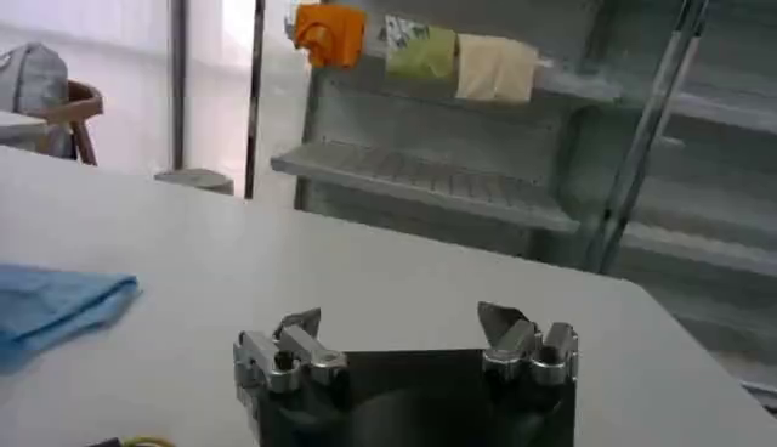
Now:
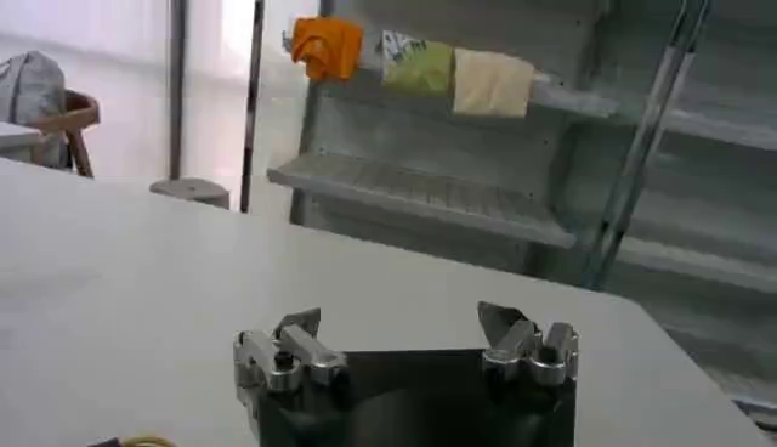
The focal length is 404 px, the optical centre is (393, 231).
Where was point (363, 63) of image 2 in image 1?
[366, 49]
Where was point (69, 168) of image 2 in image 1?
[74, 157]
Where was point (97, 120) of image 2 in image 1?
[101, 111]
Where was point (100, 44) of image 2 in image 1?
[101, 34]
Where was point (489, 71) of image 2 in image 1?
[493, 56]
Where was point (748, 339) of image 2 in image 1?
[752, 324]
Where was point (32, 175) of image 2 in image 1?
[40, 164]
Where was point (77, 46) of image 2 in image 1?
[77, 36]
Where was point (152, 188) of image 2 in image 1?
[156, 177]
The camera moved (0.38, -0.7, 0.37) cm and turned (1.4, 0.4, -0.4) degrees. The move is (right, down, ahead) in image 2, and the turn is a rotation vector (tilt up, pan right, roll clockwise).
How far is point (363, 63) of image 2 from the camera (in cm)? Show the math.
In image 1: (366, 49)
Lens distortion: small
With the camera's turn undone = (366, 49) rotated by (-1.4, -0.4, 0.4) degrees = (365, 60)
Parallax in y = 60 − 63 = -3 px, too small to triangulate
Estimated depth ≈ 106.9 cm
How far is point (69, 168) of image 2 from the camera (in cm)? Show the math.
In image 1: (74, 157)
Lens distortion: small
With the camera's turn undone = (74, 157) rotated by (-1.4, -0.4, 0.4) degrees = (71, 165)
Parallax in y = 165 − 168 = -3 px, too small to triangulate
Estimated depth ≈ 151.5 cm
